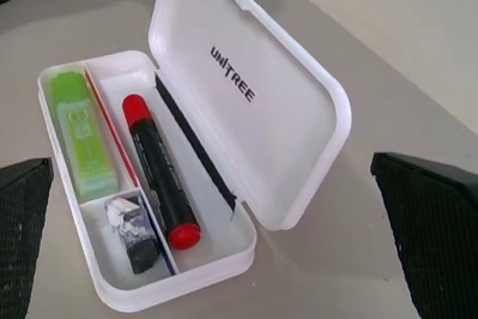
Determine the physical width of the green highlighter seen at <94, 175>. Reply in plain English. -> A grasp on the green highlighter seen at <94, 175> requires a jaw opening of about 2.2 cm.
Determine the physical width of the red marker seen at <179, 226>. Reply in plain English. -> A grasp on the red marker seen at <179, 226> requires a jaw opening of about 1.7 cm.
